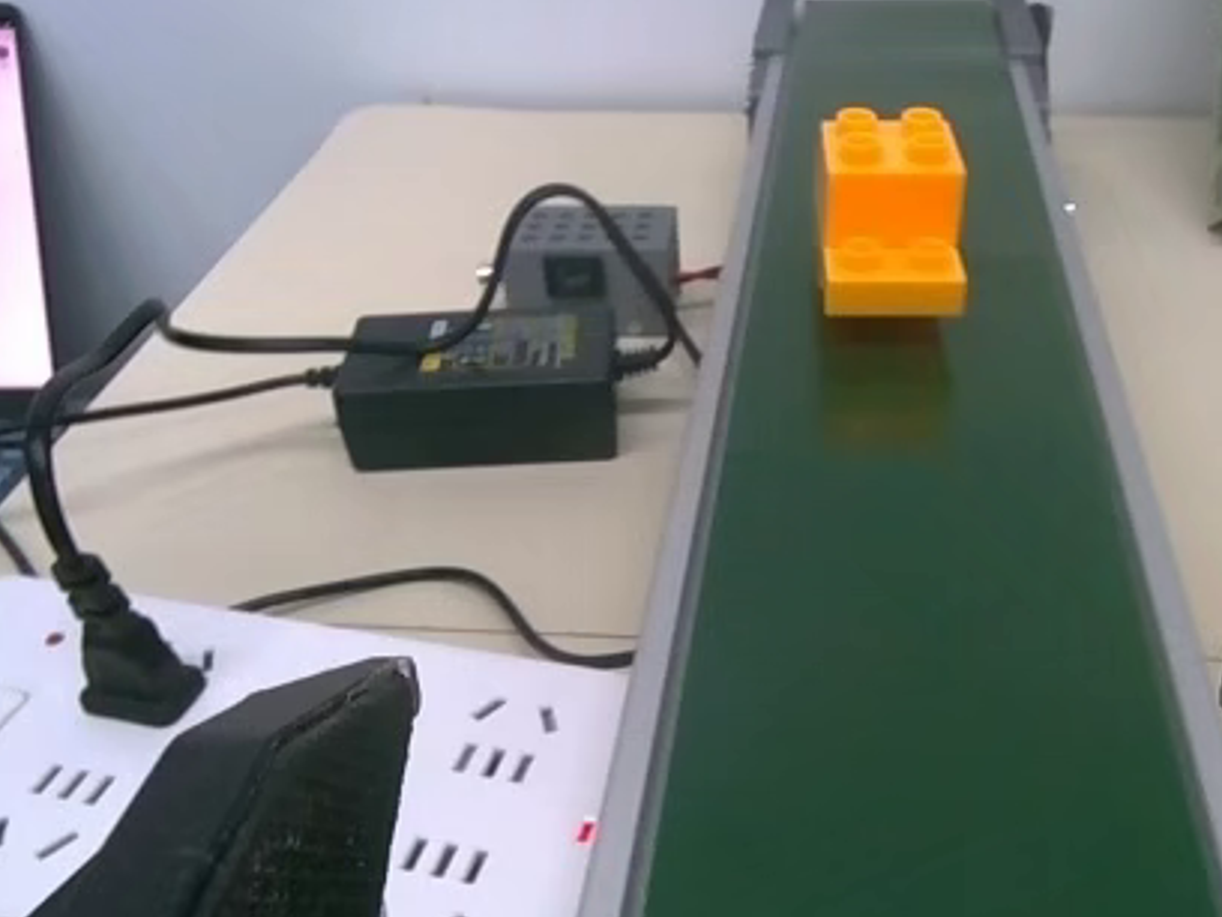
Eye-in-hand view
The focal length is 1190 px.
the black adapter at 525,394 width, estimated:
4.0 cm
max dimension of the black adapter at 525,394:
8.7 cm
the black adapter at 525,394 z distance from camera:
37.1 cm
